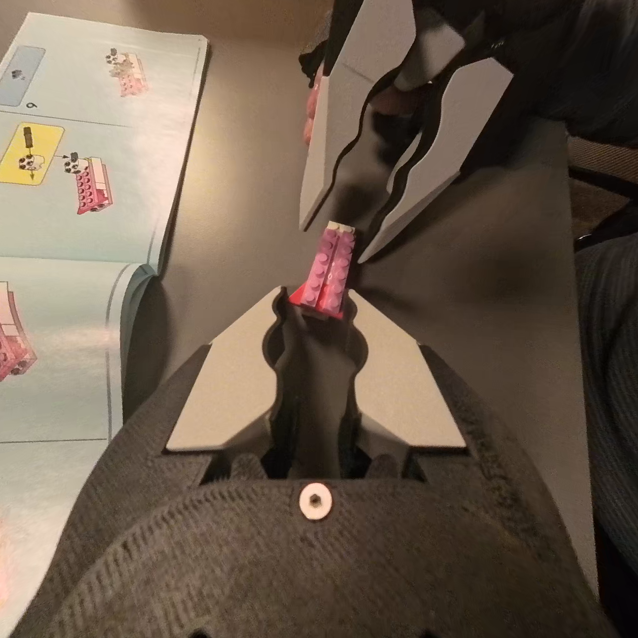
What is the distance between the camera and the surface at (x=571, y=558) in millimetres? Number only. 47
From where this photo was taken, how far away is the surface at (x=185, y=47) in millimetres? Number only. 199
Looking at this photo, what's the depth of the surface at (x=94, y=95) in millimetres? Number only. 177
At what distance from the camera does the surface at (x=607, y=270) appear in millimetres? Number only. 219
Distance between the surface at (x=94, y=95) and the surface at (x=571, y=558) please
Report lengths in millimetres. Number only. 300
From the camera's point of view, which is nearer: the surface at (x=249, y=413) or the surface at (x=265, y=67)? surface at (x=249, y=413)
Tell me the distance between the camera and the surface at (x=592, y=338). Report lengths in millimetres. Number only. 208
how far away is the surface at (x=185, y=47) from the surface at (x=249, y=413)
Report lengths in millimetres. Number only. 273
